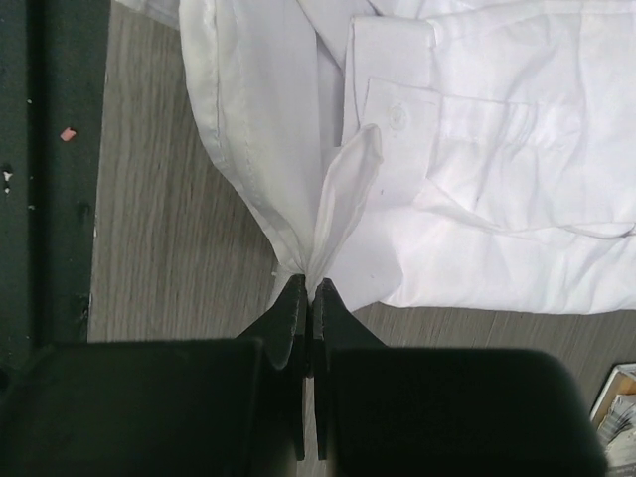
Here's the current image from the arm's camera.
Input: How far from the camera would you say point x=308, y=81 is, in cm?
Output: 18 cm
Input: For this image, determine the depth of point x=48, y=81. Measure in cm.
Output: 16 cm
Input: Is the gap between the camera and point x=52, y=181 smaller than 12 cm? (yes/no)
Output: no
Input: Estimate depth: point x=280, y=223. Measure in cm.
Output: 15 cm
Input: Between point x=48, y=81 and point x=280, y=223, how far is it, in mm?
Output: 116 mm
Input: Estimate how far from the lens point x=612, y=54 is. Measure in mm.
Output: 265 mm
